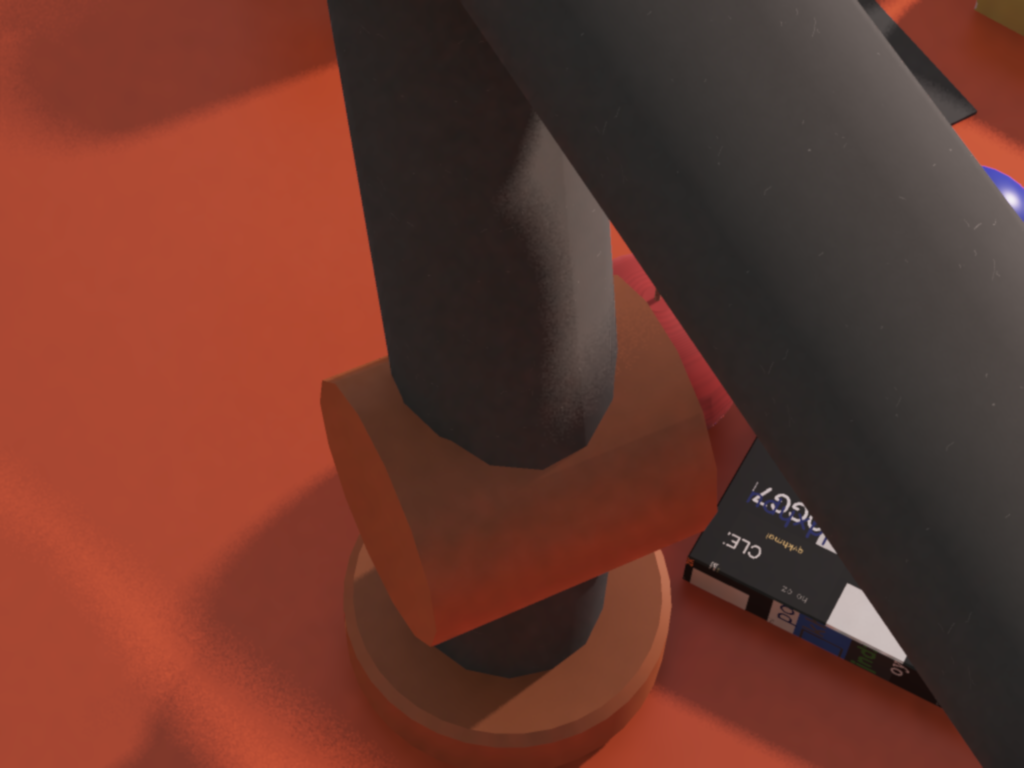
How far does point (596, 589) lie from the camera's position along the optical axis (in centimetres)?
77.3

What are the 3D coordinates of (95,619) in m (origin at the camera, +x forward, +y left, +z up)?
(0.843, 0.171, -0.097)

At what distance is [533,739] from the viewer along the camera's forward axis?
78.5cm

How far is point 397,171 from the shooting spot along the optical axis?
597mm

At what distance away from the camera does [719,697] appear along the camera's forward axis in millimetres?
832

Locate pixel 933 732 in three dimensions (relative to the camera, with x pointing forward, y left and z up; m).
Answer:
(0.827, -0.170, -0.140)

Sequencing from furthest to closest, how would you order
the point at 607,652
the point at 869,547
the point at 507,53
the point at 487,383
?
the point at 607,652 > the point at 487,383 > the point at 507,53 > the point at 869,547

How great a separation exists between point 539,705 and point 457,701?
0.032 metres

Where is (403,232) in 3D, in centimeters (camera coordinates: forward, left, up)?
(61.5, 3.2, 4.5)

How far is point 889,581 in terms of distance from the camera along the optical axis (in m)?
0.440

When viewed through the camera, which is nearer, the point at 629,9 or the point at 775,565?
the point at 629,9

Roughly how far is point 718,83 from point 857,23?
3.9 centimetres

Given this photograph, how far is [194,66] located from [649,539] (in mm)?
411

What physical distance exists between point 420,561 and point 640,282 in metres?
0.218

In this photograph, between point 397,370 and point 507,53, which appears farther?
point 397,370

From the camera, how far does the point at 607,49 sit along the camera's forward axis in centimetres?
46.0

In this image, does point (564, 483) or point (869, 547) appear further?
point (564, 483)

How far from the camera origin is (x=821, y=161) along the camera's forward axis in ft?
1.445

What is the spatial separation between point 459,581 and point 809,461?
250mm

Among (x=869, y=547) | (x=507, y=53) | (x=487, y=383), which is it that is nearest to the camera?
(x=869, y=547)

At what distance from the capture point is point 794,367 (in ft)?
1.448

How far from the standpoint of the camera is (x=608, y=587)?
0.818 metres
